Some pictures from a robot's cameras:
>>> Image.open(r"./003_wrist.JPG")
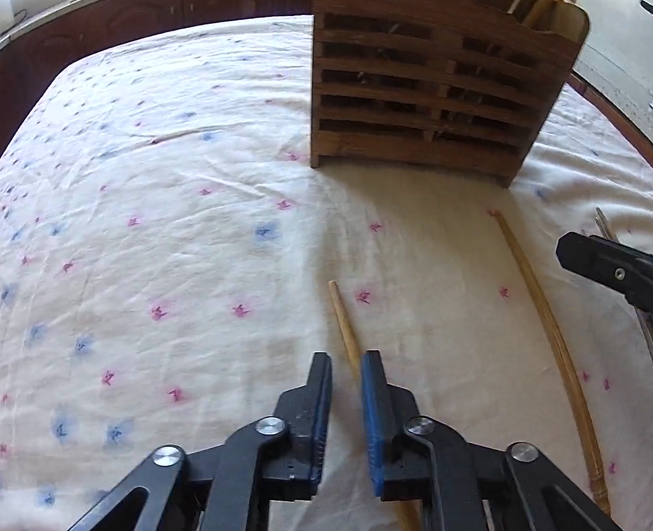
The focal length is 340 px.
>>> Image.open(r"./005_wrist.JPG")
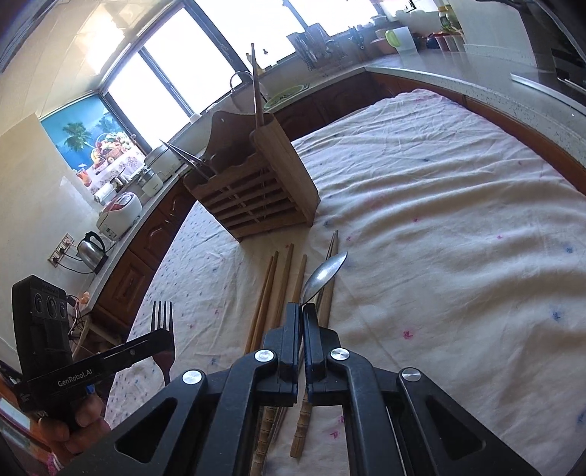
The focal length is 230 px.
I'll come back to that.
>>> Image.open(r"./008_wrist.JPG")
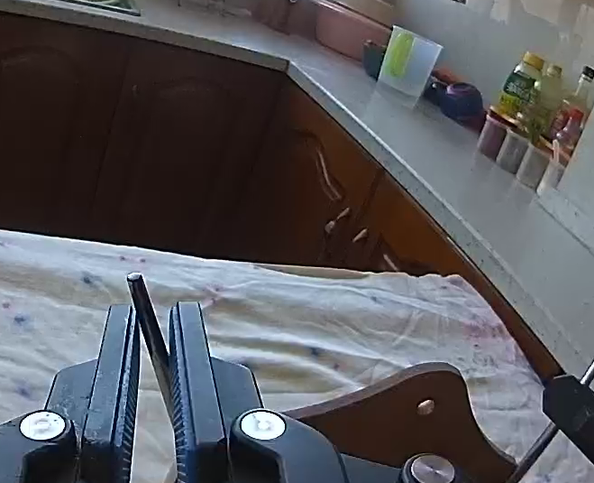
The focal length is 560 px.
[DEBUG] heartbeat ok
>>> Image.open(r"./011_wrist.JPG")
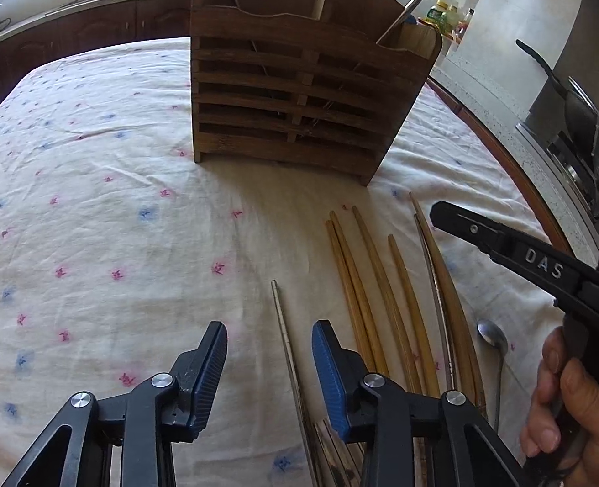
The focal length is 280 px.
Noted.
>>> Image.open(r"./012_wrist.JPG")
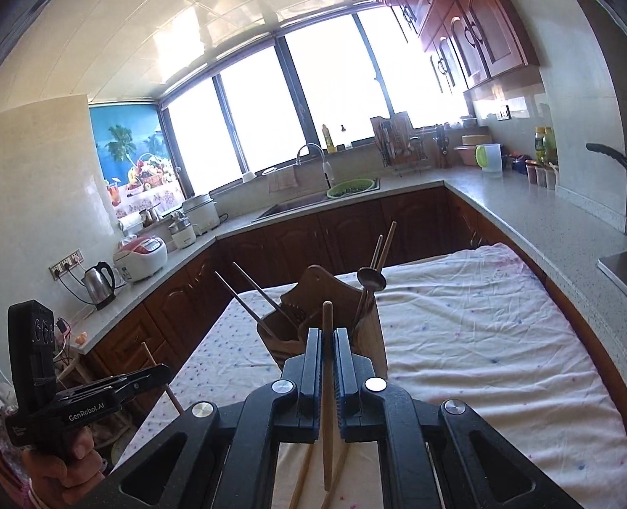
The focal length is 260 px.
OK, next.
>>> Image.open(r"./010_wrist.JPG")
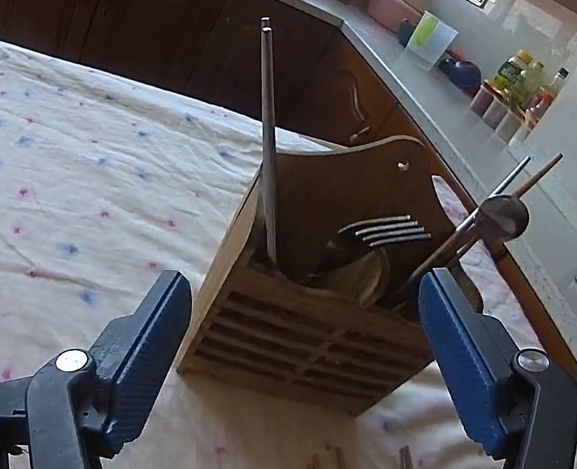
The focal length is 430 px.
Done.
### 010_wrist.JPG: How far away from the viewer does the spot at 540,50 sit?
1136 millimetres

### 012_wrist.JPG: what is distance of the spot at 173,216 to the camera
1883 millimetres

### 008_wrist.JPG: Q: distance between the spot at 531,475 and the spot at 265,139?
1012 millimetres

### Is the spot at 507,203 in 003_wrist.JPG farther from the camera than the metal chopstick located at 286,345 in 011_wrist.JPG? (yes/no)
yes

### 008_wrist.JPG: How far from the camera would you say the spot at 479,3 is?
1432 millimetres

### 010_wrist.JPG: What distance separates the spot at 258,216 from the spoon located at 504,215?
155 millimetres

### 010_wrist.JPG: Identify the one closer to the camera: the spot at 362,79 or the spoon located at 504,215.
the spoon located at 504,215

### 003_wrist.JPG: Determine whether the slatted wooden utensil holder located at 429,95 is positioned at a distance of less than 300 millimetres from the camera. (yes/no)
yes

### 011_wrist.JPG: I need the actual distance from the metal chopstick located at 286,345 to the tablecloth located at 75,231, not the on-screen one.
146 millimetres

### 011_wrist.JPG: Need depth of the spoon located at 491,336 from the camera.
171 millimetres

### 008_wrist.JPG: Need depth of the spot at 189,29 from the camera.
1167 millimetres

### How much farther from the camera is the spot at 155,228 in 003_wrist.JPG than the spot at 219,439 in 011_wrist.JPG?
67 millimetres

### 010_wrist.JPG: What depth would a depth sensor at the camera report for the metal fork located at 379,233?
239 millimetres

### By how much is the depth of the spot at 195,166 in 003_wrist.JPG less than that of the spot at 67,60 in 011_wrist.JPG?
73 millimetres

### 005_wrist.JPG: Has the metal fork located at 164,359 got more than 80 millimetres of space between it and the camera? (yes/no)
yes

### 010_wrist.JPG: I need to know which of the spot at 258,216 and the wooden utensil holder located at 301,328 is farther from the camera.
the wooden utensil holder located at 301,328

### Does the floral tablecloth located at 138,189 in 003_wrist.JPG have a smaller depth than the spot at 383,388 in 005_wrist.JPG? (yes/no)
no

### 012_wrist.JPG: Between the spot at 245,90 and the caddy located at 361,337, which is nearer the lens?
the caddy located at 361,337

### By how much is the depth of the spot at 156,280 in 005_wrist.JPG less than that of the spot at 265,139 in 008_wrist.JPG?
814 millimetres

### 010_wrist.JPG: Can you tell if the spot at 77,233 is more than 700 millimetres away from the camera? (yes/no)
no

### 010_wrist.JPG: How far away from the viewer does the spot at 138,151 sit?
406 millimetres

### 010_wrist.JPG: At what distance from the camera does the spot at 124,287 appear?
297 millimetres

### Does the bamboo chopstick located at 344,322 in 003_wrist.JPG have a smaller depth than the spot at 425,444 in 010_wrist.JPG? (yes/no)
yes

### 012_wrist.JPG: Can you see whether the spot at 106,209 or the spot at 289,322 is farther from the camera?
the spot at 106,209

